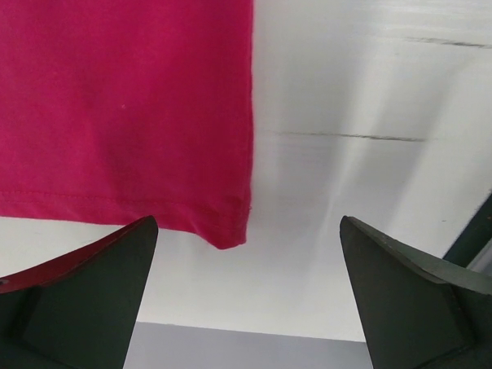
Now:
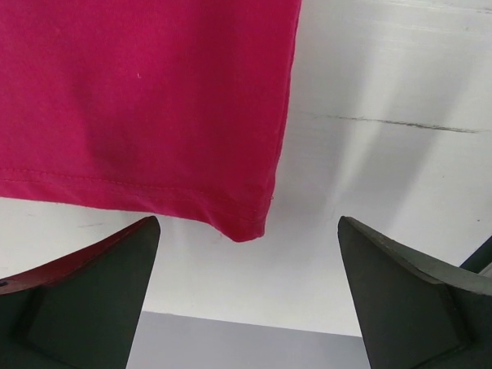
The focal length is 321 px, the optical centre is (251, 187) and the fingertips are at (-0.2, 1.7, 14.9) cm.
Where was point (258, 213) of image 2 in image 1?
[237, 222]
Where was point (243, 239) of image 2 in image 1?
[226, 246]
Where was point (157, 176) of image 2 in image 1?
[146, 192]
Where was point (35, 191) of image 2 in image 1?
[40, 210]
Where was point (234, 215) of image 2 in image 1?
[216, 225]
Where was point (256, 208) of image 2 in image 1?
[235, 217]
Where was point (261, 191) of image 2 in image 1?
[239, 201]
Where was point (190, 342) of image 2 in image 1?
[194, 352]
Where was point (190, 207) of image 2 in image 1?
[177, 219]
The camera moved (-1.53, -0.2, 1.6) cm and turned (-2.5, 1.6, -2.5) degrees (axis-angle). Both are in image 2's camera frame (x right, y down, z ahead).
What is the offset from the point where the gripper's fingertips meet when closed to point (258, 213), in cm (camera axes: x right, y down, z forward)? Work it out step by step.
Same point in image 1: (237, 222)
Lens distortion: small
With the camera's turn undone = (237, 222) rotated by (2.5, -1.6, 2.5) degrees = (227, 207)
Shift in x = 227 − 258 = -31 px
Pixels from centre = 227 − 251 = -24 px
Depth = (focal length × move right − pixels from centre × move ahead) ÷ shift = (321 × (-1.53) − (-24) × 1.6) ÷ (-31) = (-491.13 − (-38.4)) ÷ (-31) = -452.73 ÷ (-31) = 14.6 cm
Right of the camera = (x − centre x) × depth ÷ focal length = (258 − 251) × 14.6 ÷ 321 = 0.3 cm
Down from the camera = (y − centre y) × depth ÷ focal length = (213 − 187) × 14.6 ÷ 321 = 1.2 cm
From the fingertips = (right, down, depth) − fingertips = (0.3, 1.2, 14.6) − (-0.2, 1.7, 14.9) = (0.5, -0.5, -0.3) cm
Would closing now pinch that exact spot? yes
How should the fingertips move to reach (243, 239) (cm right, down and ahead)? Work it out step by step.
Same point in image 1: (226, 246)
Lens distortion: small
With the camera's turn undone = (226, 246) rotated by (2.5, -1.6, 2.5) degrees = (215, 230)
Shift in x = 215 − 243 = -28 px
Pixels from centre = 215 − 251 = -36 px
Depth = (focal length × move right − pixels from centre × move ahead) ÷ shift = (321 × (-1.53) − (-36) × 1.6) ÷ (-28) = (-491.13 − (-57.6)) ÷ (-28) = -433.53 ÷ (-28) = 15.5 cm
Right of the camera = (x − centre x) × depth ÷ focal length = (243 − 251) × 15.5 ÷ 321 = -0.4 cm
Down from the camera = (y − centre y) × depth ÷ focal length = (239 − 187) × 15.5 ÷ 321 = 2.5 cm
From the fingertips = (right, down, depth) − fingertips = (-0.4, 2.5, 15.5) − (-0.2, 1.7, 14.9) = (-0.2, 0.8, 0.6) cm
Would closing now pinch that exact spot? yes
